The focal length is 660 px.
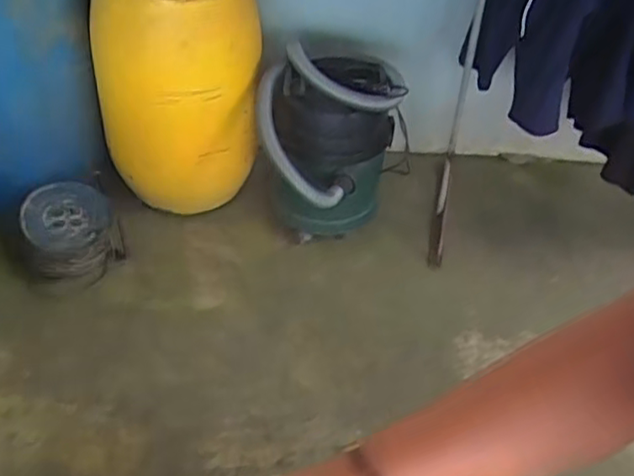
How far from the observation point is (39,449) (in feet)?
4.862

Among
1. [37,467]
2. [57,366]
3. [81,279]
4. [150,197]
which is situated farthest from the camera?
[150,197]

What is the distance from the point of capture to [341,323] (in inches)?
78.57

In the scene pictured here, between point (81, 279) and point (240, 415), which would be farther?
point (81, 279)

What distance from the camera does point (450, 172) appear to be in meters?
2.102

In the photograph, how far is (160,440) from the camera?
1.531m

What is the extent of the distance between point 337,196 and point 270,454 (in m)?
0.707

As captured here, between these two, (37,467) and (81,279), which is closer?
(37,467)

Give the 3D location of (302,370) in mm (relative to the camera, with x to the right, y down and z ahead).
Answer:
(-38, 344, 1711)

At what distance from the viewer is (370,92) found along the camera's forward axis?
1.739 meters

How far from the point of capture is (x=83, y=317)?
1.739m

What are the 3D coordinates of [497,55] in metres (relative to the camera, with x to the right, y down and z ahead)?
(0.496, -0.500, 1.809)

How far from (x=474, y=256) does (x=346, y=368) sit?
585 mm

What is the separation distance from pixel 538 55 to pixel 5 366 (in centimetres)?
156.5

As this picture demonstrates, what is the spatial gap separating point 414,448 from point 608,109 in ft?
4.864

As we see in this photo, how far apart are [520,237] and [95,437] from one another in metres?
1.390

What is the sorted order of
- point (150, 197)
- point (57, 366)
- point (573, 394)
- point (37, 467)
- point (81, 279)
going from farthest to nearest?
1. point (150, 197)
2. point (81, 279)
3. point (57, 366)
4. point (37, 467)
5. point (573, 394)

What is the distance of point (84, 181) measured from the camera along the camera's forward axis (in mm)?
1792

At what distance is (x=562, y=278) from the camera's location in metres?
2.043

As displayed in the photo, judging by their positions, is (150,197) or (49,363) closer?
(49,363)

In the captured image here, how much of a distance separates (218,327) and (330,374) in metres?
0.332

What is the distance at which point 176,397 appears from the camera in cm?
162.7

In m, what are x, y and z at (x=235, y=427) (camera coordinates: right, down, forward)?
(-0.195, 0.455, 1.580)
